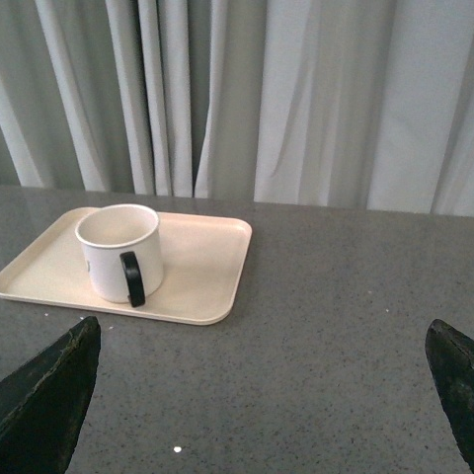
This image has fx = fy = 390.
Operator: Would a 40cm advance of the TCP along its approach vector fall short of the mug?
Robot: no
Operator: Which way, and how far, should the hand shift sideways to be centered on the mug?
Robot: left by 11cm
